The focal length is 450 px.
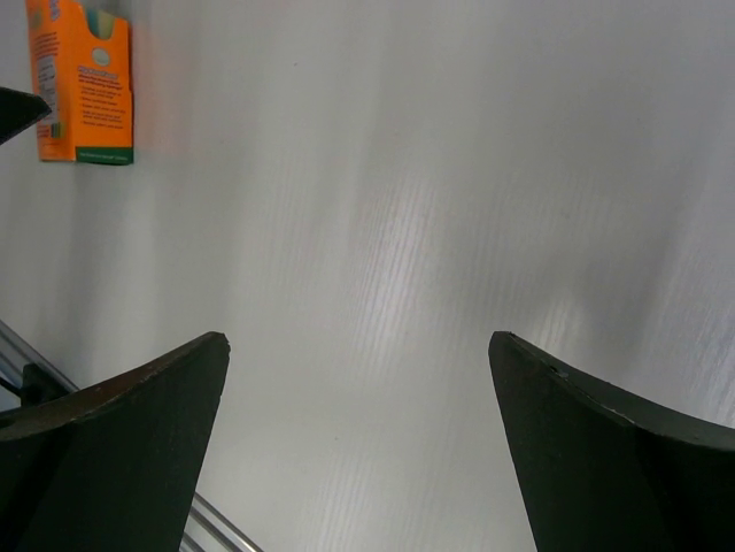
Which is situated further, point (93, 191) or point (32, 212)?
point (32, 212)

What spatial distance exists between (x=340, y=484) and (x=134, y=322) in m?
0.243

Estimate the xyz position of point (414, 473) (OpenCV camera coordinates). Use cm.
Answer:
(2.6, 10.6, 24.6)

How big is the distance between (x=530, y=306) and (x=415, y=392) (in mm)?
78

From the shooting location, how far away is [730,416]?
0.165m

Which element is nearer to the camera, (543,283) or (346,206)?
(543,283)

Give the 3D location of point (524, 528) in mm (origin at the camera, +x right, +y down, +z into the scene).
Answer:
(75, 119, 214)

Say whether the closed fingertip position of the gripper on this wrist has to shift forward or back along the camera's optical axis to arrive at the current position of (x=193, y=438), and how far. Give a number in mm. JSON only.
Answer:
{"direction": "back", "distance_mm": 28}

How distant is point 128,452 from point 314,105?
22.4 centimetres

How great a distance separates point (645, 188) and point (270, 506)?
0.299 meters

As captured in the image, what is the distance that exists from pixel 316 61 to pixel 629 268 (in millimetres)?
200

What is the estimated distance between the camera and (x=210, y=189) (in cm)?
32.4

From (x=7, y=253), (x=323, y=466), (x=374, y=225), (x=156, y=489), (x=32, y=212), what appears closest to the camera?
(x=156, y=489)

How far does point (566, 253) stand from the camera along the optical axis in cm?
19.3

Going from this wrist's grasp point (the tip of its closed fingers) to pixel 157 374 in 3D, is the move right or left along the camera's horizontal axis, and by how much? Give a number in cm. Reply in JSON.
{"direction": "left", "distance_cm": 4.4}

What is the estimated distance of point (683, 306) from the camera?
0.560 ft

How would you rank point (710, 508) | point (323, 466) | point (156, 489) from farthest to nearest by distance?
point (323, 466) > point (156, 489) > point (710, 508)

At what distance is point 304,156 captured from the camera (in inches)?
10.70

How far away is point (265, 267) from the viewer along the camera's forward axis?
29.8 centimetres

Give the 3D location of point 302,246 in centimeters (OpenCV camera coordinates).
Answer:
(-4.0, -2.0, 27.8)

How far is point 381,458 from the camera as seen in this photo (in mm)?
257

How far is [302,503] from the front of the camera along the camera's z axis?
297 mm

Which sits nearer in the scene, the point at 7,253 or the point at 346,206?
the point at 346,206

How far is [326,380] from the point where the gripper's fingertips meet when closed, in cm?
13.5

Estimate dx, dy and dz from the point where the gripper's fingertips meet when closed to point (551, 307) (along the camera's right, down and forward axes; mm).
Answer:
(85, -8, 49)

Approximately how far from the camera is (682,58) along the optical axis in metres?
0.165

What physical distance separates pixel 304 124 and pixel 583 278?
0.178m
